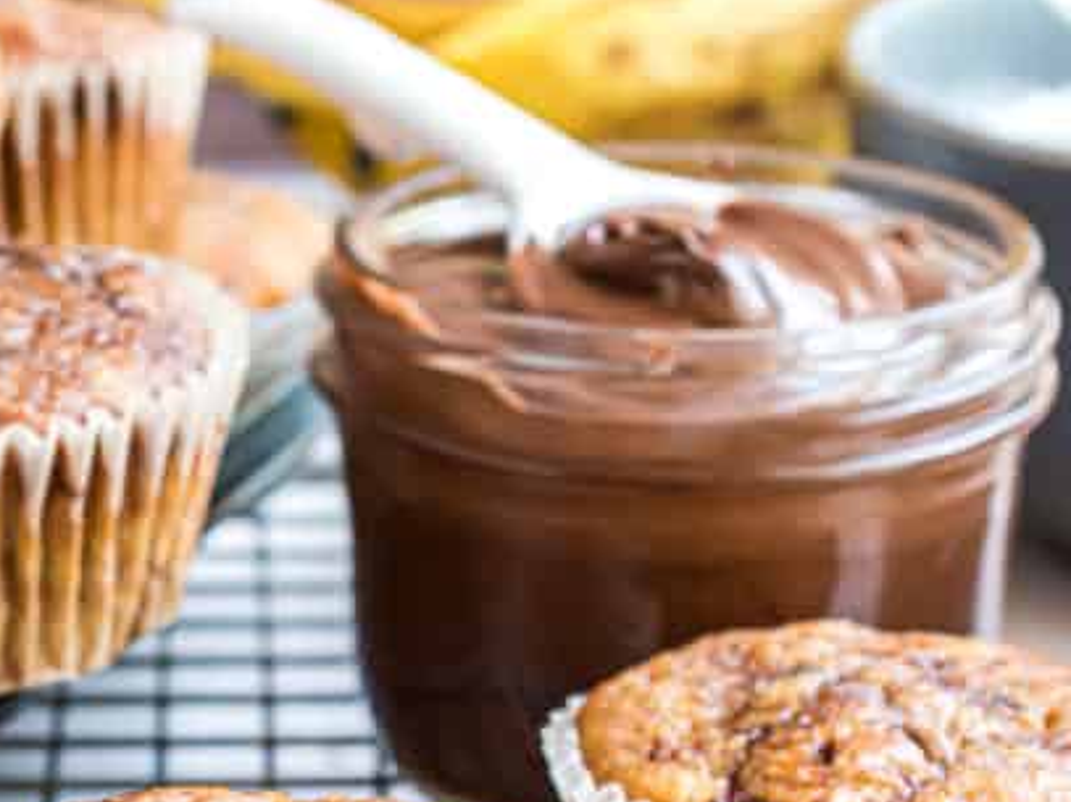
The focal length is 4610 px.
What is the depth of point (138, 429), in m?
0.552
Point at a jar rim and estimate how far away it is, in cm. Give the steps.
Position in the image: (746, 174)
Endpoints: (340, 248), (1040, 248)
Apparent span = 1040 - 340 = 700 px
Real span ≈ 9.0 cm
Distance = focal length · real span / apparent span = 4610 · 9.0 / 700 = 59.3 cm
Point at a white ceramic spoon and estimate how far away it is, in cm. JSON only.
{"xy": [430, 103], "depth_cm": 59.0}
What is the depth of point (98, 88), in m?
0.612
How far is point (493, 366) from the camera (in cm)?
55.7
